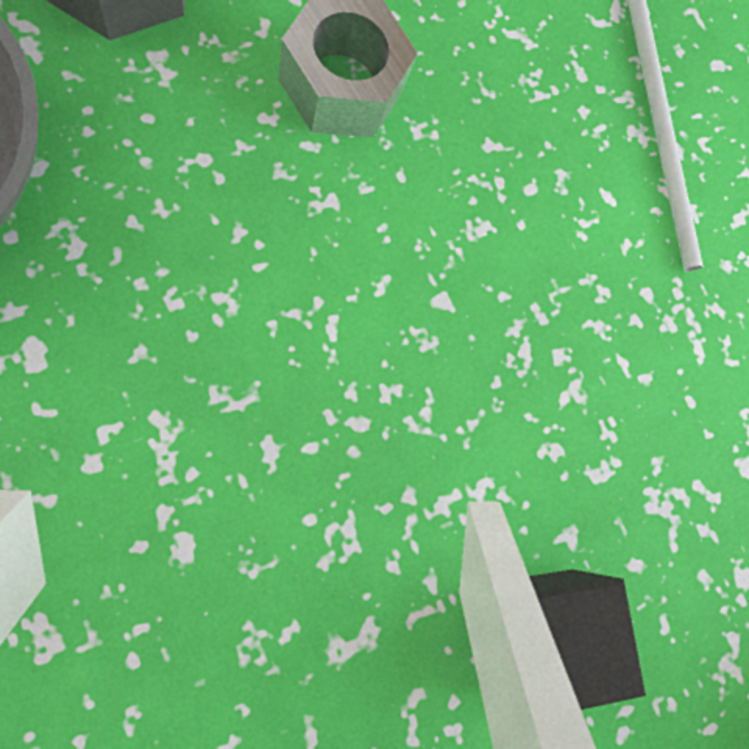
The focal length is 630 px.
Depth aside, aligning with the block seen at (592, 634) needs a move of 0.07 meters right and 0.04 meters down.
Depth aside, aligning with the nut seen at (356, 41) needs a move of 0.02 meters right and 0.10 meters up.
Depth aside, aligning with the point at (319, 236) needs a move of 0.01 meters right and 0.04 meters up.
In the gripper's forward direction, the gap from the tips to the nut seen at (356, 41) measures 0.11 meters.
